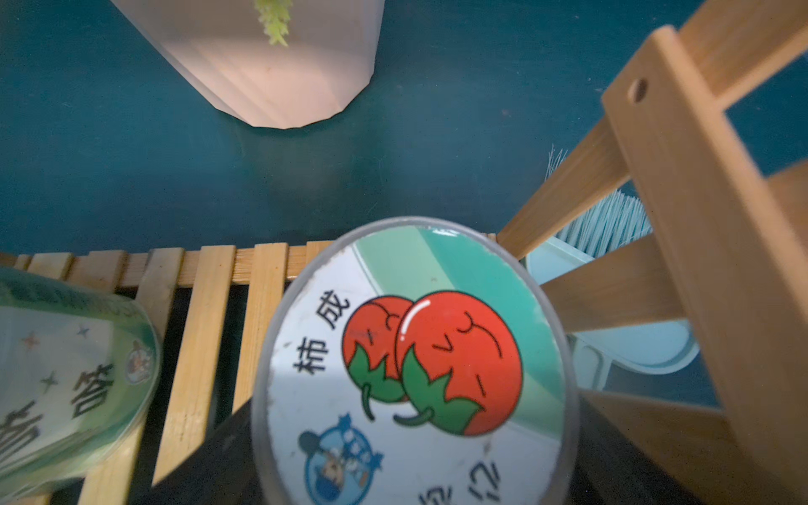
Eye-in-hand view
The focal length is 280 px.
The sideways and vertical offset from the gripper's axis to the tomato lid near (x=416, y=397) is 0.1 in to the right and 1.1 in up.
